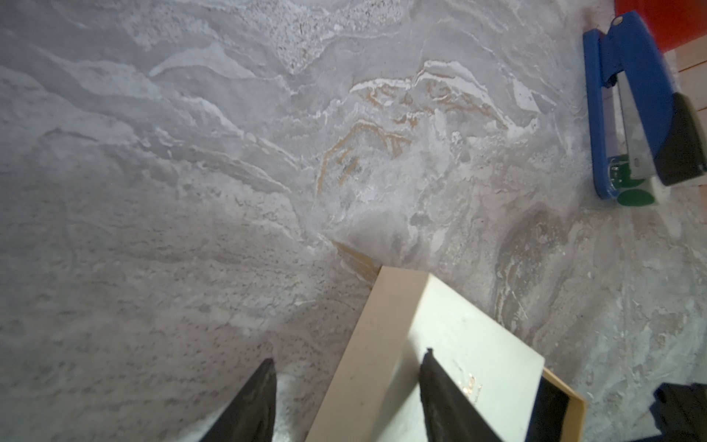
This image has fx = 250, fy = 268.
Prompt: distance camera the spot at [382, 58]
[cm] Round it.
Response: 14 cm

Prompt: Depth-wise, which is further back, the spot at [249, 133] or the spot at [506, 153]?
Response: the spot at [506, 153]

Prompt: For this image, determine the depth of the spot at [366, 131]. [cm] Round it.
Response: 13 cm

